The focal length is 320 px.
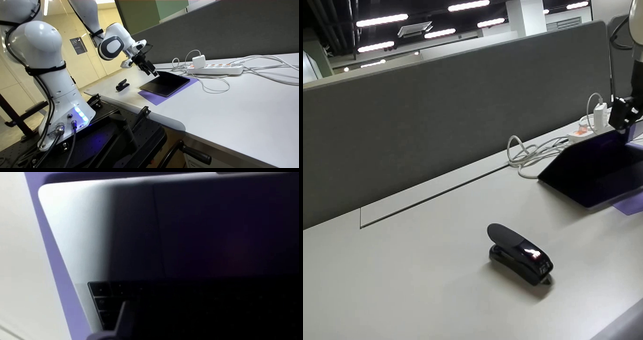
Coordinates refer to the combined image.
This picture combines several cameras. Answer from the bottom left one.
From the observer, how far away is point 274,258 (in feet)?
0.860

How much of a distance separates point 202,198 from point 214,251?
50 mm

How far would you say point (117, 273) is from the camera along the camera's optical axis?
29.0 centimetres

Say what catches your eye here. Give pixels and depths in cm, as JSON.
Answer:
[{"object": "dark keyboard", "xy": [103, 299], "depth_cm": 30.8}]

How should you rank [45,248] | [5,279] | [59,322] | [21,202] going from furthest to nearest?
[59,322]
[5,279]
[45,248]
[21,202]

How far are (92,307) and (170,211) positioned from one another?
0.429 ft

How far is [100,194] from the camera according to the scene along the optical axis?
0.801 ft

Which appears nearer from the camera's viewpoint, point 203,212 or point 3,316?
point 203,212

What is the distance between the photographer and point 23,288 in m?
0.318

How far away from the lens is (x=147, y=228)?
0.848 feet

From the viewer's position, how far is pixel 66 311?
0.330 meters

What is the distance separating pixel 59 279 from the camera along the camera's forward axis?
1.000ft

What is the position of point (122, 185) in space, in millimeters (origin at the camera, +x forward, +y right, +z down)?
(238, -20, -51)

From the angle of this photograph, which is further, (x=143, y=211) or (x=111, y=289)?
(x=111, y=289)

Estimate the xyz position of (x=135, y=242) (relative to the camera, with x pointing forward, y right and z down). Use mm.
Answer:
(268, -11, -11)

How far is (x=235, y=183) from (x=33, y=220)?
0.162 metres

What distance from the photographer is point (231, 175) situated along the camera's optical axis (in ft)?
0.733
